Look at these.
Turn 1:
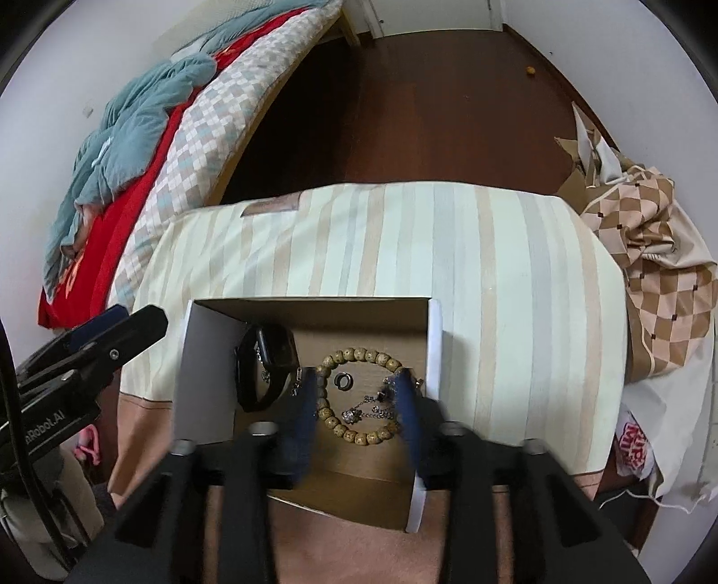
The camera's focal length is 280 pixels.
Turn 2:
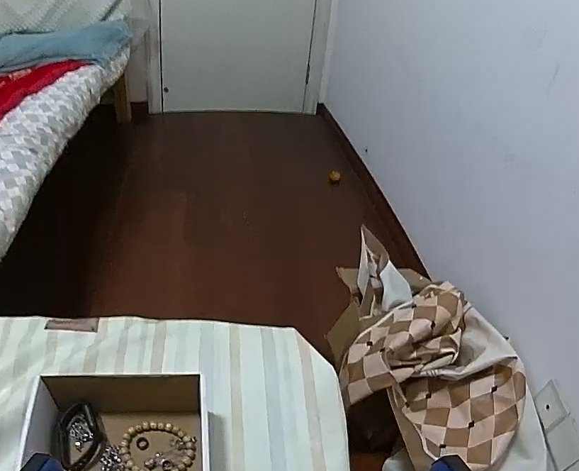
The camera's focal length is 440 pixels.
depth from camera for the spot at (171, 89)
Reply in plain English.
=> 90.1in or so.
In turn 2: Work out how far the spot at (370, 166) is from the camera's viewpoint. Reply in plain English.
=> Depth: 70.8in.
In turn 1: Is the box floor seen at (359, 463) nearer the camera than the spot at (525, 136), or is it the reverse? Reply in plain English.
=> The closer one is the box floor seen at (359, 463).
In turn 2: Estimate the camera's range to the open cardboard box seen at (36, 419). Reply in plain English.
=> Approximately 13.8in.
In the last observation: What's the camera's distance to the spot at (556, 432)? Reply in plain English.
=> 26.7in.
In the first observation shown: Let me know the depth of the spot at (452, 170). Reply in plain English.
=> 29.9in.
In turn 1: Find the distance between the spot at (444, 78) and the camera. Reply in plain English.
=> 35.9in, roughly.
